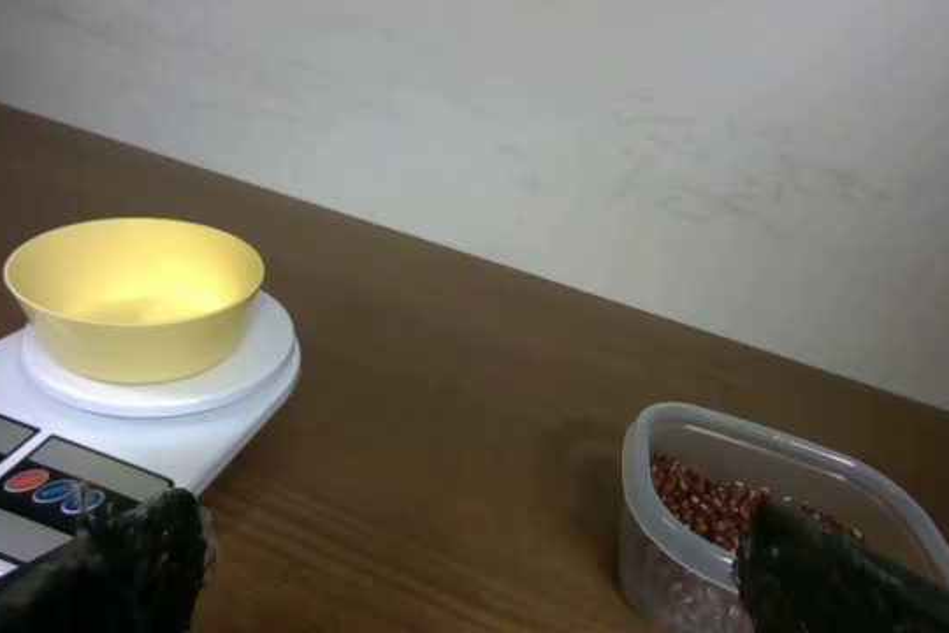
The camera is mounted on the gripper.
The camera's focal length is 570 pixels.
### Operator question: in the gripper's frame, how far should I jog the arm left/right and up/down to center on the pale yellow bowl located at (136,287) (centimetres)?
21.5 centimetres to the left / 5.9 centimetres down.

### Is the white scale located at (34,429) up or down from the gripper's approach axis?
Down.

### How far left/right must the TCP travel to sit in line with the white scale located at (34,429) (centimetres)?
21.6 centimetres to the left.

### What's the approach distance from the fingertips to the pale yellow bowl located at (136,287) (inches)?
10.0 inches.

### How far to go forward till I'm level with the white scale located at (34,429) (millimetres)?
151 millimetres.

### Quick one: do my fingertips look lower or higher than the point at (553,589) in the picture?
Higher.

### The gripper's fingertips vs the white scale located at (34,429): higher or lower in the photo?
Lower.

